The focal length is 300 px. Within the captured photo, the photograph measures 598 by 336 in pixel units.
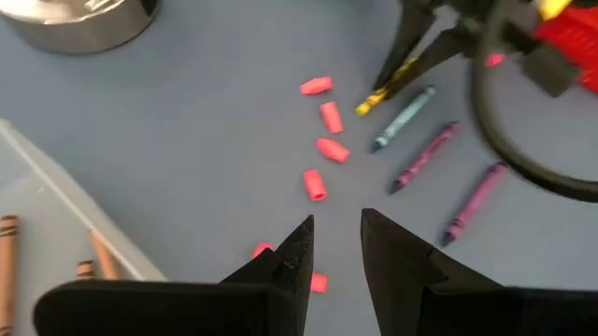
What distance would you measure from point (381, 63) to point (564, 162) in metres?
0.184

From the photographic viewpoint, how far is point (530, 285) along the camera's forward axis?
0.224 m

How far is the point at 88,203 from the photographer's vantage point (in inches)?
7.64

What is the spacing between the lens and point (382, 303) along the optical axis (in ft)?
0.262

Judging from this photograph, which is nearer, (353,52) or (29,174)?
(29,174)

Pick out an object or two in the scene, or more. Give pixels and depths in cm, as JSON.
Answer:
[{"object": "crayons", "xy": [425, 153], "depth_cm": 24.6}]

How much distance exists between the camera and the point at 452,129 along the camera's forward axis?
0.257 m

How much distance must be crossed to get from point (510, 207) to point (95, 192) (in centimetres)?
32.0

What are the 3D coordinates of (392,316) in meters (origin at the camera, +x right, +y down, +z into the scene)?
(0.022, 0.035, 0.073)

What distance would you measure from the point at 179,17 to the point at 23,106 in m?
0.146

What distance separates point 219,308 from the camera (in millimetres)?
35

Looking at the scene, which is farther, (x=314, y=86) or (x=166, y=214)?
(x=314, y=86)

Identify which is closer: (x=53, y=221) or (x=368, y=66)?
(x=53, y=221)

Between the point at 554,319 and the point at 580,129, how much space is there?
1.117 feet

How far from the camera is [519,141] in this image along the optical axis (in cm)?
26.8

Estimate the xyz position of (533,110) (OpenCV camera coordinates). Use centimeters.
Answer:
(21.8, -5.7, 28.1)

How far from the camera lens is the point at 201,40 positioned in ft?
0.893

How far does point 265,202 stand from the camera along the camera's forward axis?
226mm
